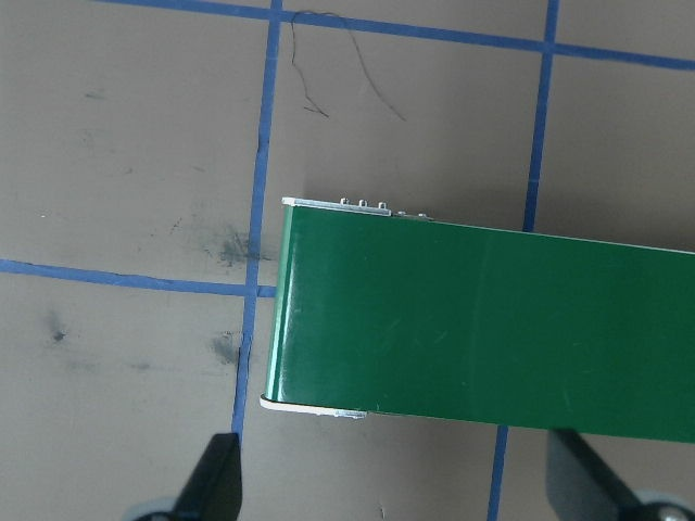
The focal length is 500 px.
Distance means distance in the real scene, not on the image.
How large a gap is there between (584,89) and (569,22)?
0.199 ft

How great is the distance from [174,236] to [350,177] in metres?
0.163

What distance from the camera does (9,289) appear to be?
439 millimetres

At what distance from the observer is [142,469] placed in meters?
0.452

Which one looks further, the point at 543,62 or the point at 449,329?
the point at 543,62

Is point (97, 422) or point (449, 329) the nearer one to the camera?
point (449, 329)

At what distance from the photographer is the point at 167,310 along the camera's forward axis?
44.5 centimetres

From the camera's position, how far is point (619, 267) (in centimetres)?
38.8

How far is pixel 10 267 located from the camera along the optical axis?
1.436 feet

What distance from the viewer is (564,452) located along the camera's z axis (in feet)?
0.435

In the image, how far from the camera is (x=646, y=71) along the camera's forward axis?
17.70 inches

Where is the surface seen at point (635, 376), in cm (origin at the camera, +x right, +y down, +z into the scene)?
(22.0, 9.3, 39.1)

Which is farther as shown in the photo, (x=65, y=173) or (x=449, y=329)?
(x=65, y=173)

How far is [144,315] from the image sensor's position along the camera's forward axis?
0.444 meters

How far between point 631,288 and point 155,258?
1.293 ft

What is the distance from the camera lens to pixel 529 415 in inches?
15.23

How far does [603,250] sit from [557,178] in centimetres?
9.2

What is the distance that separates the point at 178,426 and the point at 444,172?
330 mm

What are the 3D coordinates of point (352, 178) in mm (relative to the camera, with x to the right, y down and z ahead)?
(-1, -70, 445)

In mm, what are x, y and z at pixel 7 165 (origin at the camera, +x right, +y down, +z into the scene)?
(-301, -80, 433)

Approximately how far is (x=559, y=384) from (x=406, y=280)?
0.473 feet
